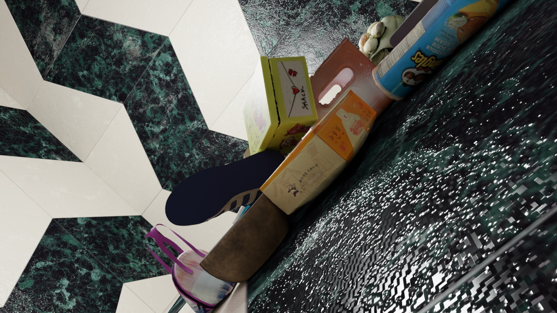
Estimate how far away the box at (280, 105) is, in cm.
72.2
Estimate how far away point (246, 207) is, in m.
0.838
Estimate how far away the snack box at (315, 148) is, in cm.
64.7
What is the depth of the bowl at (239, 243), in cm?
64.9
